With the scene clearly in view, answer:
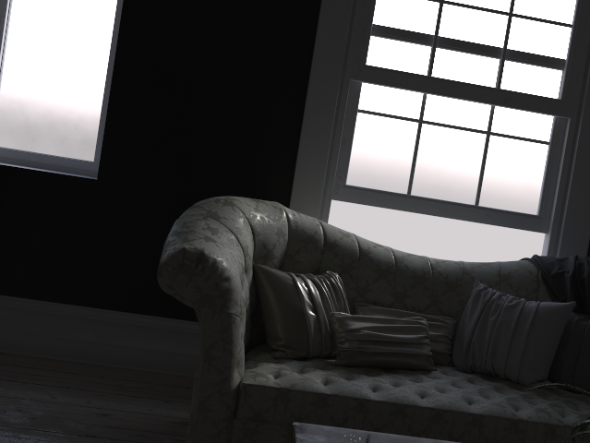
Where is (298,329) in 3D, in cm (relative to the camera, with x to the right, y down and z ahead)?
(2, 50, 381)

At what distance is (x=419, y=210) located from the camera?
16.2 ft

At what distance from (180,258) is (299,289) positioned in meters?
0.80

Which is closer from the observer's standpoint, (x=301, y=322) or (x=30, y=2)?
(x=301, y=322)

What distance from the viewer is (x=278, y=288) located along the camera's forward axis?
3.89 m

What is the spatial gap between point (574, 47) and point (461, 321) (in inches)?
74.5

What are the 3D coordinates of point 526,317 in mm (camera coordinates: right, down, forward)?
(1152, 480, 3994)

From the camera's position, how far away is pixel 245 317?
11.7ft

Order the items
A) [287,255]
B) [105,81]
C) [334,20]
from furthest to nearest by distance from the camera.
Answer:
[105,81] > [334,20] > [287,255]

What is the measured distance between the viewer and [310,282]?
4.00m

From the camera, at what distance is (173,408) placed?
4.30 metres

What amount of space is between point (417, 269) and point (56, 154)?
240 cm

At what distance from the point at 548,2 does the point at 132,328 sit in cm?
317

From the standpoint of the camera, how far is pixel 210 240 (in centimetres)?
349

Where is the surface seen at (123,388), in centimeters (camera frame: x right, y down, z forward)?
(-93, 91, 453)

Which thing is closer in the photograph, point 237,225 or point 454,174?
point 237,225

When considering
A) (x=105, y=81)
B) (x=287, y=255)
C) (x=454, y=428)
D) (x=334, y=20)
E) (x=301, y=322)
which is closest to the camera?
(x=454, y=428)

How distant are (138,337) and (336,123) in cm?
173

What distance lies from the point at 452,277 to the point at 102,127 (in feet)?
7.78

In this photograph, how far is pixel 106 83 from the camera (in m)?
5.17

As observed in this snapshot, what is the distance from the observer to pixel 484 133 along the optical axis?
4936 mm

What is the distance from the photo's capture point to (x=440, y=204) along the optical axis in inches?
194
